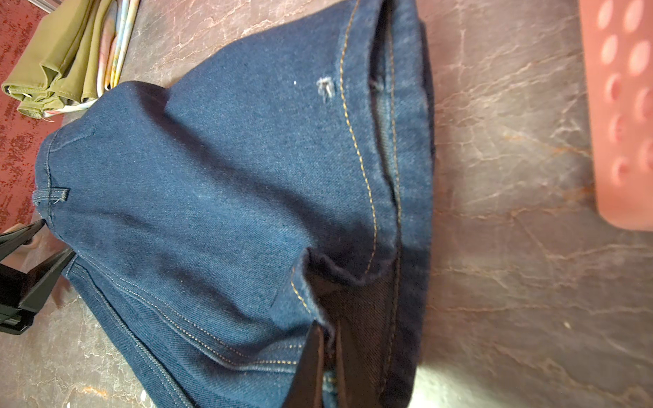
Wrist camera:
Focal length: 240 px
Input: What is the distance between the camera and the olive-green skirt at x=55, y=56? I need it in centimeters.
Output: Approx. 33.4 cm
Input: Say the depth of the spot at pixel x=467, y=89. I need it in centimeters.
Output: Approx. 12.9 cm
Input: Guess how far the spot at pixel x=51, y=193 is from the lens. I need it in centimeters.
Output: Approx. 29.6 cm
